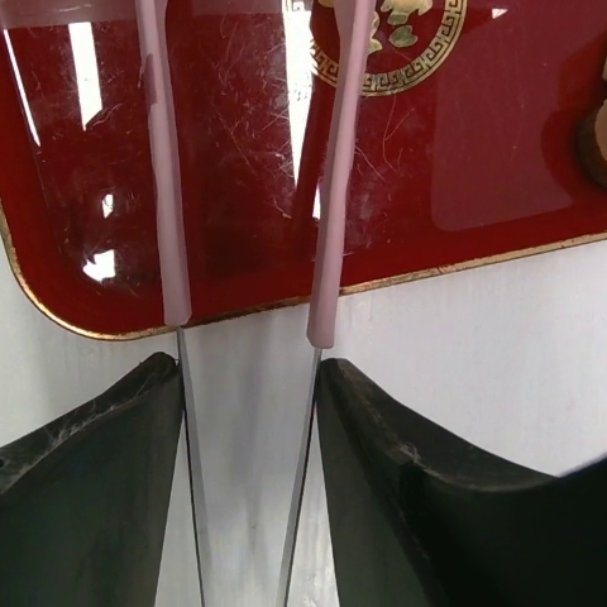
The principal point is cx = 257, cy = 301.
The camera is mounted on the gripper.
The gold emblem's position minus the fingertip position, in camera axes x right, y down, z forward, units of metres: what is it?
(0.049, -0.096, 0.014)
